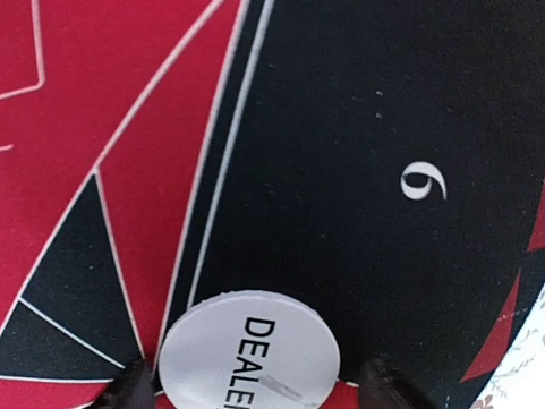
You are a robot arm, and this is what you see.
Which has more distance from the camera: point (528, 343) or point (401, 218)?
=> point (528, 343)
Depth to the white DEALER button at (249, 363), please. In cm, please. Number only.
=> 9.2
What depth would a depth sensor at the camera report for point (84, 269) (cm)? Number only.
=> 8.6
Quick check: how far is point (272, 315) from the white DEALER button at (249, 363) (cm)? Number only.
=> 1.5
